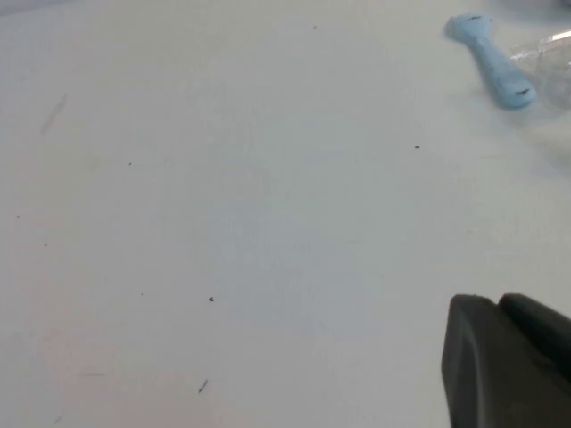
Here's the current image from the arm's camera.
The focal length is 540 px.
camera depth of the spot at <363, 407>:
247 millimetres.
the spot at <383, 381> z distance from camera:
255 millimetres.
measured depth of the spot at <119, 68>:
542 millimetres.
measured depth of the spot at <510, 104>:
376 millimetres.
depth to the spot at <103, 265>:
342 millimetres.
line length the spot at <510, 104> to the spot at <383, 381>:
224 millimetres.
